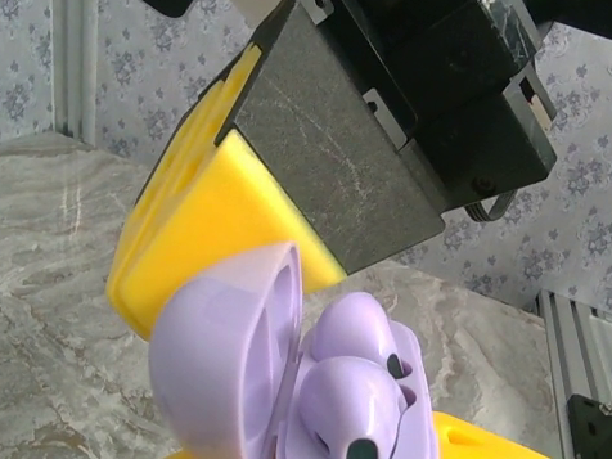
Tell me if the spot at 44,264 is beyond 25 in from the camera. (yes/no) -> no
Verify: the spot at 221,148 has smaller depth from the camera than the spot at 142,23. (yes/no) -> yes
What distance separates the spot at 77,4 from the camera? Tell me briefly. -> Depth: 28.4 in.
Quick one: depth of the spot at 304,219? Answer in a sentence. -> It's 3.8 in away.
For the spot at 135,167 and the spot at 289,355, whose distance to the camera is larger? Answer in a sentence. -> The spot at 135,167 is farther.
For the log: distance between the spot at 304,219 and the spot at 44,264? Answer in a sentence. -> I'd say 17.9 in.
